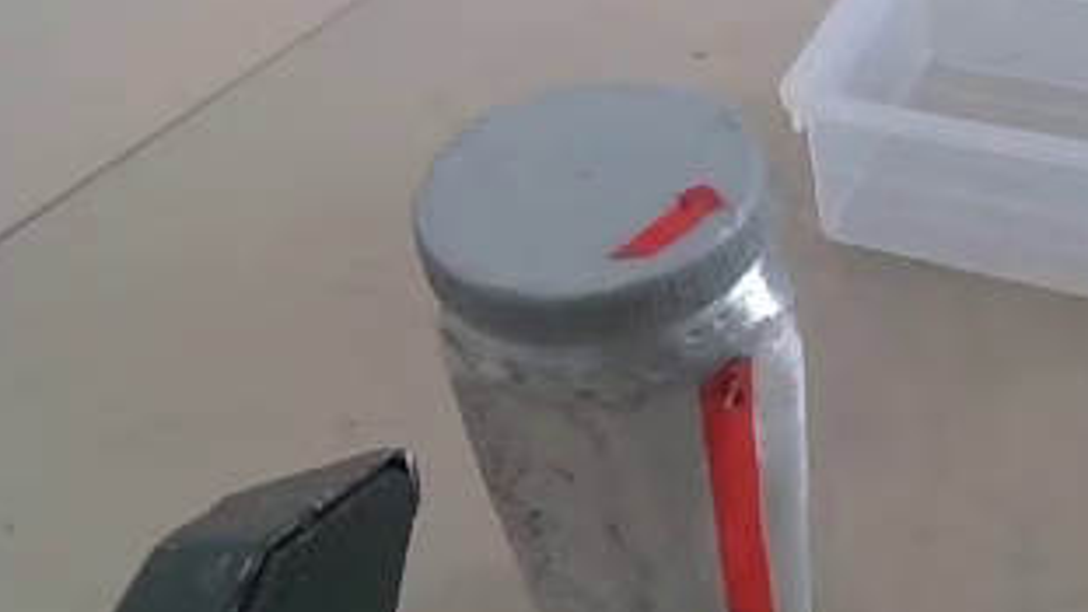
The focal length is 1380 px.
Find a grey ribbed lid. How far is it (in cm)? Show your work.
Position in the image: (537, 204)
Edge pixels: (416, 232), (767, 193)
Size in the image = √((767 − 416)² + (232 − 193)²) = 353 px
Actual size ≈ 4.7 cm
Distance = focal length × actual size / size in the image = 1380 × 4.7 / 353 = 18.4 cm
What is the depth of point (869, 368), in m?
0.298
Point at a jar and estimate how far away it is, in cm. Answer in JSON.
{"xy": [620, 340], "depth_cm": 18.0}
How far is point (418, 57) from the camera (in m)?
0.402
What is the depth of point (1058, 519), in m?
0.268
